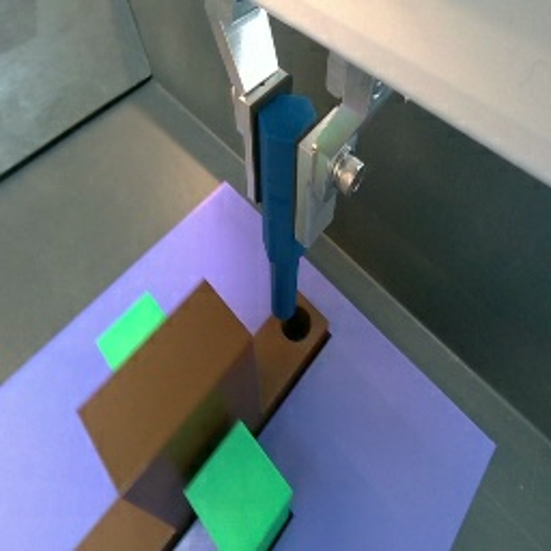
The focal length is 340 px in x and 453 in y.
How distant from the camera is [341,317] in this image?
0.221m

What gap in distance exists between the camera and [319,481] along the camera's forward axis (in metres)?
0.179

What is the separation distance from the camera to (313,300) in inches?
8.96

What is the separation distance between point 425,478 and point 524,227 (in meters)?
0.132

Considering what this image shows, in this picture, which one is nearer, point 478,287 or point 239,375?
point 239,375

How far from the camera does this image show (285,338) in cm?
20.6

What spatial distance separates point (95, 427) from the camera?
115 millimetres

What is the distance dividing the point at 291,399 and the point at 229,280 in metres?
0.076

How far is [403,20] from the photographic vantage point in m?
0.065

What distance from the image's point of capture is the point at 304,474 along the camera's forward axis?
7.12 inches

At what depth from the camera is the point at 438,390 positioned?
0.198 meters

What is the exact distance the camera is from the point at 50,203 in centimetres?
34.8

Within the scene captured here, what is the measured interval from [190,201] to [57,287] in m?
0.136

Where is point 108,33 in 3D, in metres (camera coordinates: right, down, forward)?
(-0.199, -0.225, 0.411)

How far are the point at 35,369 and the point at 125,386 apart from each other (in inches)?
5.19

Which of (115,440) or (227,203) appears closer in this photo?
(115,440)

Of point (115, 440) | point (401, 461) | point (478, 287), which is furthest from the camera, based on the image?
point (478, 287)

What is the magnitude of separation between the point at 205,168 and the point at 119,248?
11.0 centimetres

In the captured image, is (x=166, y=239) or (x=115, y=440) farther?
(x=166, y=239)

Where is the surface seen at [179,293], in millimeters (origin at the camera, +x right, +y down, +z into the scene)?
(-62, 10, 233)

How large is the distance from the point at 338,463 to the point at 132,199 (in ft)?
0.920

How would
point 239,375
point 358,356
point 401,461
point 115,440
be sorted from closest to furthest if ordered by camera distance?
1. point 115,440
2. point 239,375
3. point 401,461
4. point 358,356

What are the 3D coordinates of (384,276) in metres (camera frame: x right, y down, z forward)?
(0.099, 0.001, 0.289)
